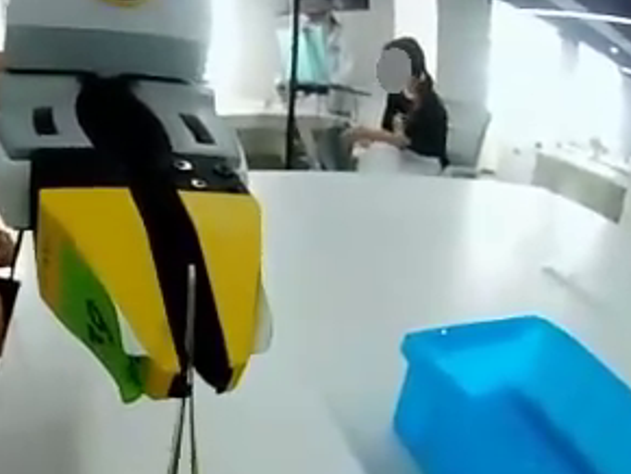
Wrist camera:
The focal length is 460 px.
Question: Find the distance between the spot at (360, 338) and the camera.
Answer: Around 317 millimetres.

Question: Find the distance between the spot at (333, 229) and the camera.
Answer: Around 547 millimetres.

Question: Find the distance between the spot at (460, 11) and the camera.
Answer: Around 3931 millimetres.

